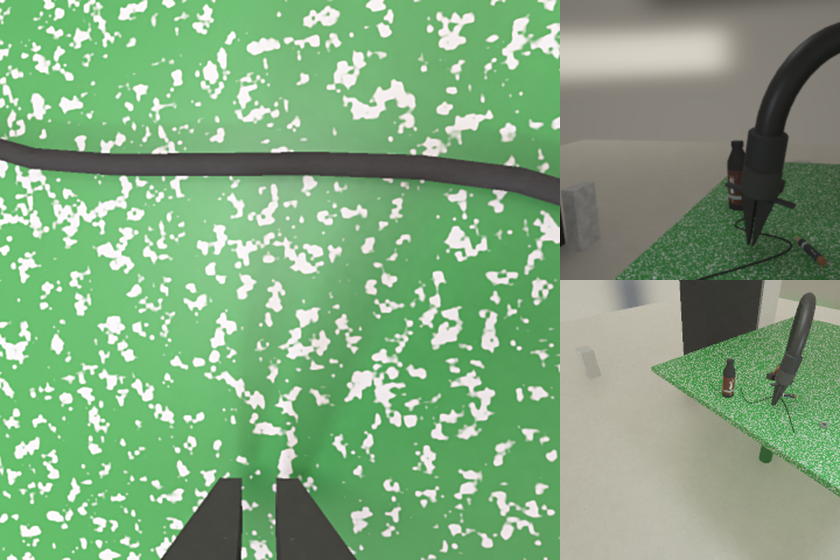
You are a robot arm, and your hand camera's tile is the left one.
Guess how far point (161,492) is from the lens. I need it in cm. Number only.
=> 11.0
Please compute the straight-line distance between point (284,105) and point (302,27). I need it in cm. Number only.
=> 1.3
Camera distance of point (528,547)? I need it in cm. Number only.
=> 10.1
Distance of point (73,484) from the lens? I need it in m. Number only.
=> 0.113
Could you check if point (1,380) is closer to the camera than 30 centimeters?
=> Yes.
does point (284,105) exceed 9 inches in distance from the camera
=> No.
